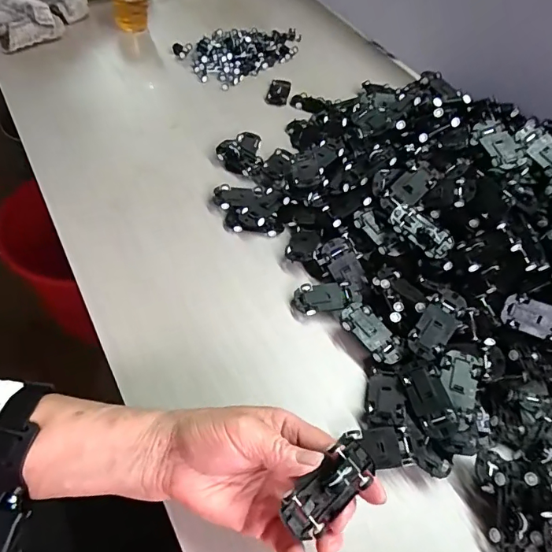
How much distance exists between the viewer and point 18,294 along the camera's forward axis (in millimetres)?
1307

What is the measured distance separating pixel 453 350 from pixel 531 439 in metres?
0.10

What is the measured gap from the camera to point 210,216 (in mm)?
496

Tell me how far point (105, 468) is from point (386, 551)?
21.1 cm

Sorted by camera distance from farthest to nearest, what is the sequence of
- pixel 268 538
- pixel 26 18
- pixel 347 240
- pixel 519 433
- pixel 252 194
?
1. pixel 26 18
2. pixel 252 194
3. pixel 347 240
4. pixel 519 433
5. pixel 268 538

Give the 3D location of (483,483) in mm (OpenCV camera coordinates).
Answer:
(158, 158, 347)

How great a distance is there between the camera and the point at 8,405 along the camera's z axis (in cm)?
29.6

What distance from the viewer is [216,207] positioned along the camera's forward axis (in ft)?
1.64

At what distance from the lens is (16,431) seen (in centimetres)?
28.7

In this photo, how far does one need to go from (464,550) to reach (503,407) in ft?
0.40

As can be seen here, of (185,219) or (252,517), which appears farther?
(185,219)

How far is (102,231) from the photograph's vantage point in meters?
0.46

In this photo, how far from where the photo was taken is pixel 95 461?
0.968 ft

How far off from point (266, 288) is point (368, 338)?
4.37 inches

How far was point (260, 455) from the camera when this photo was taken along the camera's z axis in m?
0.28

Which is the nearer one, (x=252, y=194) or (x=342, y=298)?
(x=342, y=298)

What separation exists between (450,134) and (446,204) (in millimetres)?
89

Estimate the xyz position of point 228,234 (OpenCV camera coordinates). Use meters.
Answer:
(-0.052, -0.046, 0.488)

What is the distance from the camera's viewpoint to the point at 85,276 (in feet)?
1.40

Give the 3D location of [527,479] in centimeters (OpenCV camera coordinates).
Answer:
(19.1, 15.4, 34.7)

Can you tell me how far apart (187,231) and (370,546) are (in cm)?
33.6

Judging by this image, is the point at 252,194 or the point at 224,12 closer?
the point at 252,194

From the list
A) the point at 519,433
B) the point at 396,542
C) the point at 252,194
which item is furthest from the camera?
the point at 252,194
